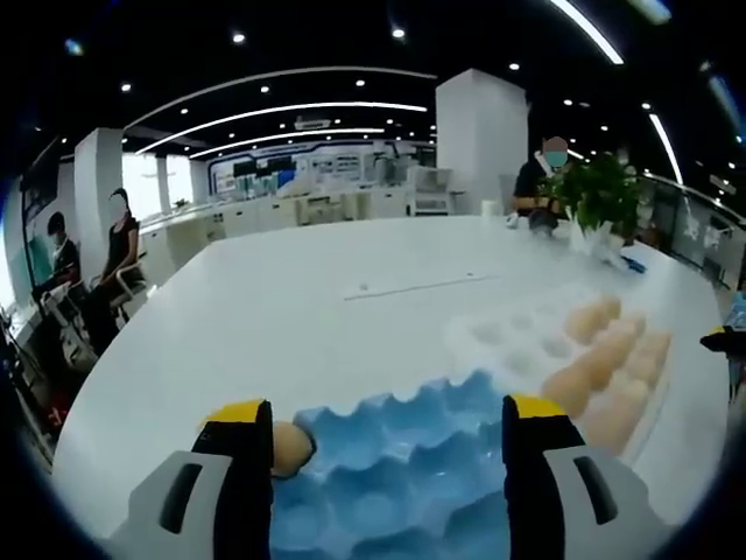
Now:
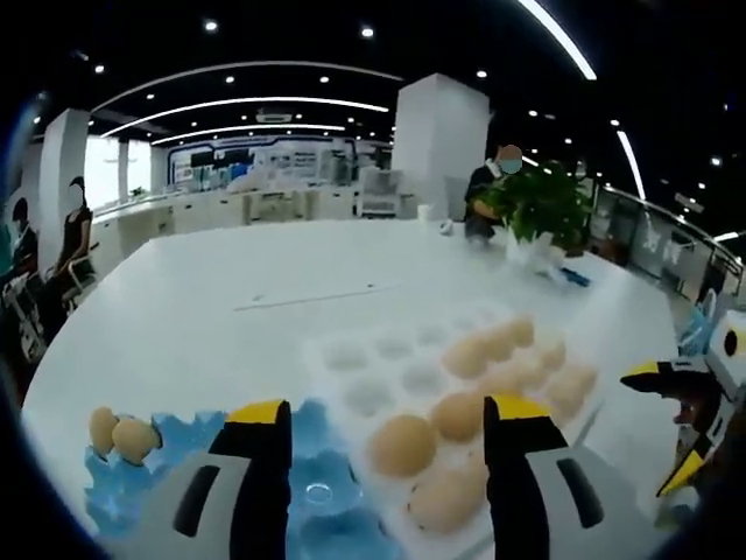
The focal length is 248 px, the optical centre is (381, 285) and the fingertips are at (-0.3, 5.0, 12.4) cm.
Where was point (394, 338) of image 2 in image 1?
[520, 315]
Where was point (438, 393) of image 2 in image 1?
[569, 356]
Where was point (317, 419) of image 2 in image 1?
[488, 385]
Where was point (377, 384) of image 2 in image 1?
[524, 351]
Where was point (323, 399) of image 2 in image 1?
[487, 368]
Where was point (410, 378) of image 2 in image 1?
[546, 345]
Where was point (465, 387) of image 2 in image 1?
[586, 351]
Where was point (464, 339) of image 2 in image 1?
[576, 311]
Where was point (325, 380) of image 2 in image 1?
[481, 352]
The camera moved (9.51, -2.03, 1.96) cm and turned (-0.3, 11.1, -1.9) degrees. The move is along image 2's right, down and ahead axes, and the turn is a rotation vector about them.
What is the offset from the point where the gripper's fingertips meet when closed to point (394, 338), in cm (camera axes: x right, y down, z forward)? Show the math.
Match in image 1: (520, 315)
Lens distortion: too large to triangulate
Depth: about 26.6 cm
Right of the camera = (x - centre x) * depth / focal length = (394 - 381) * 26.6 / 248 = 1.4 cm
Down from the camera = (y - centre y) * depth / focal length = (338 - 285) * 26.6 / 248 = 5.7 cm
From the fingertips = (right, down, depth) - fingertips = (1.4, 5.7, 26.6) - (-0.3, 5.0, 12.4) = (1.7, 0.7, 14.2) cm
Would closing now pinch that exact spot? no
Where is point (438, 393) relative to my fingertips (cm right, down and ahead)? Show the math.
Match in image 1: (569, 356)
Lens distortion: too large to triangulate
Depth: about 19.7 cm
Right of the camera: about 5.0 cm
Down from the camera: about 9.3 cm
From the fingertips = (right, down, depth) - fingertips = (5.0, 9.3, 19.7) - (-0.3, 5.0, 12.4) = (5.3, 4.3, 7.3) cm
Would closing now pinch that exact spot? no
